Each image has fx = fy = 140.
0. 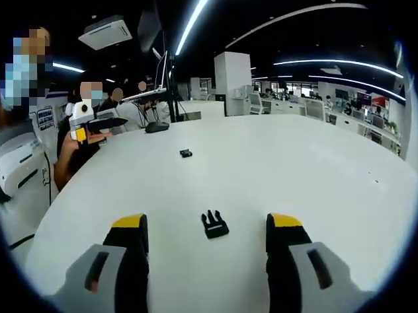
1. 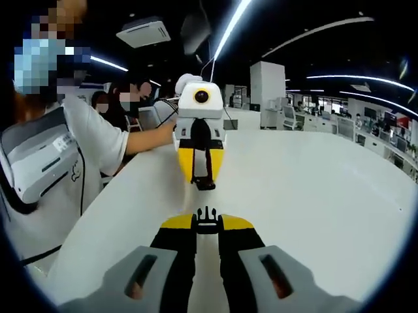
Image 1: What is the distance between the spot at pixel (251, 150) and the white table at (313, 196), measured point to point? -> roughly 24.1 centimeters
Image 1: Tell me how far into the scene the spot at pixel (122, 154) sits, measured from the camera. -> Looks like 37.1 centimeters.
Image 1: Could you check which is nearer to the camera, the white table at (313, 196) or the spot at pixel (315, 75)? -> That would be the white table at (313, 196).
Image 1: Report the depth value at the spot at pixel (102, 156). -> Depth: 32.0 centimeters.
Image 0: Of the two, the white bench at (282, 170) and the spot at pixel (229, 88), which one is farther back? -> The spot at pixel (229, 88) is more distant.
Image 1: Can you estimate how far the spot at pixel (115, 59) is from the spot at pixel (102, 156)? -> Estimated: 476.9 centimeters.
